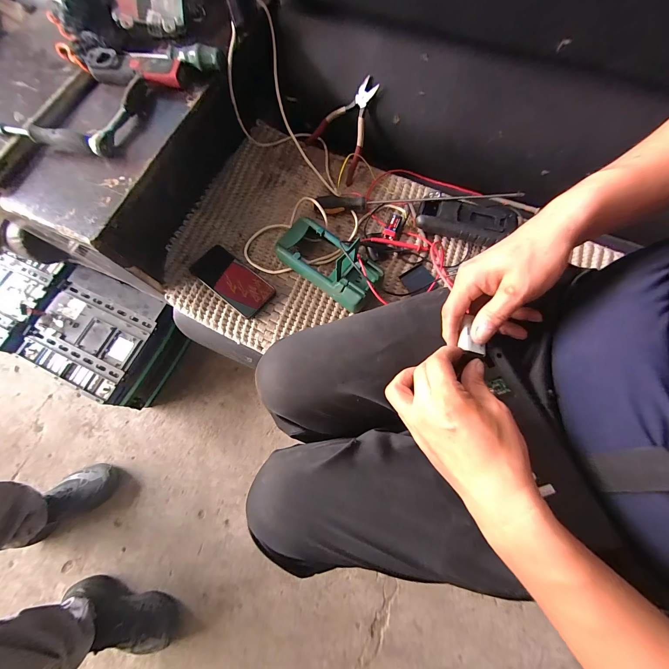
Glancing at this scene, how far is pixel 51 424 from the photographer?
856 mm

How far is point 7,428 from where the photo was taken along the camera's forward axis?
0.85 metres

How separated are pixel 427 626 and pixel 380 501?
72.9 cm

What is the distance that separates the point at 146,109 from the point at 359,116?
1.261 feet

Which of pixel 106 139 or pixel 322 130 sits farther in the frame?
pixel 322 130

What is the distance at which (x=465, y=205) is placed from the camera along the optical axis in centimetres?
57.1

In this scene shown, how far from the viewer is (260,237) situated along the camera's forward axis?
60.4cm

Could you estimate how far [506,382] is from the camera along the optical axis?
30.4 cm

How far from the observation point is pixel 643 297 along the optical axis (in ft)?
0.86

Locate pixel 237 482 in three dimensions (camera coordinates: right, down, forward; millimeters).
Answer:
(-271, 412, 796)

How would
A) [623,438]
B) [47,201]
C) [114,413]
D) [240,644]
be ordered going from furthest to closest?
[114,413]
[240,644]
[47,201]
[623,438]

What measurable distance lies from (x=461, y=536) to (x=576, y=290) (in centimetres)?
30.7

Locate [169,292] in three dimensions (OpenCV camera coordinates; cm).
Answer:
(-32.5, -8.2, 56.4)

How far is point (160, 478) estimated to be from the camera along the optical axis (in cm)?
80.5

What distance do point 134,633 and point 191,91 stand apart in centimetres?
112.1

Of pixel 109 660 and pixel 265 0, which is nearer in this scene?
pixel 265 0

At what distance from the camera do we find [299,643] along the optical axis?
705 millimetres

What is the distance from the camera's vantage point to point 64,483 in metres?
0.75

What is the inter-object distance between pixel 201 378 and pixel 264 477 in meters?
0.69

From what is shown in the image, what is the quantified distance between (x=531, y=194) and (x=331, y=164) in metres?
0.43

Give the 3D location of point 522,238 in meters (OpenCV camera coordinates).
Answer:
(0.180, -0.092, 0.274)

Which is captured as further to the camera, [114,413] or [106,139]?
[114,413]

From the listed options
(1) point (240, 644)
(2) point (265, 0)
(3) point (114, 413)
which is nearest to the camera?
(2) point (265, 0)
